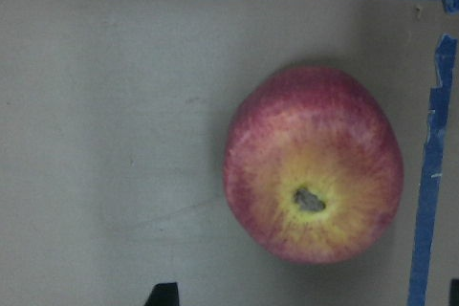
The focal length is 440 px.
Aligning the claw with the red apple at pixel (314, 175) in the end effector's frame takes 0.1 cm to the right and 4.1 cm up.
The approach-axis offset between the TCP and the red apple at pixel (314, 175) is 0.6 cm.
